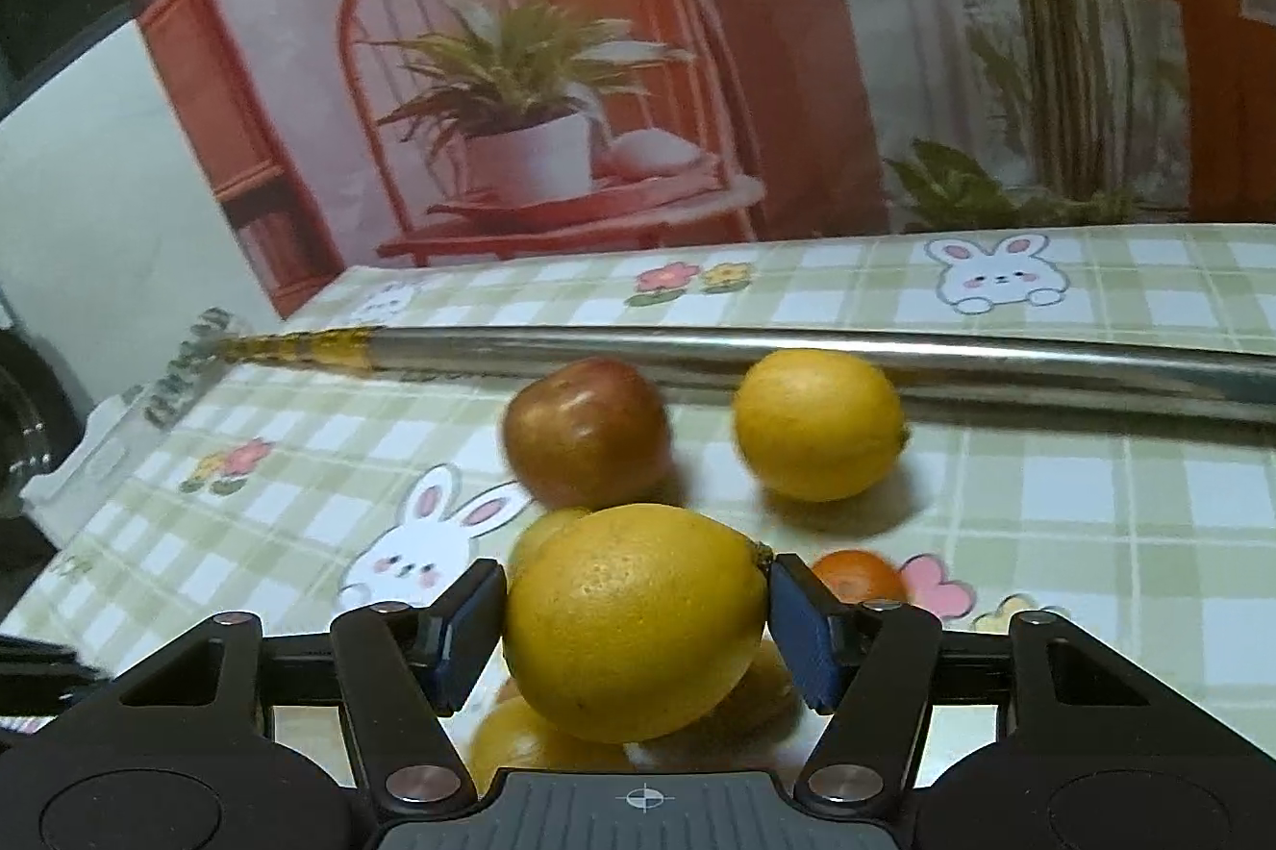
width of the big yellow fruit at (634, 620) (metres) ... 0.048
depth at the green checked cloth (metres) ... 0.191
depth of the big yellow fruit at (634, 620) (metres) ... 0.120
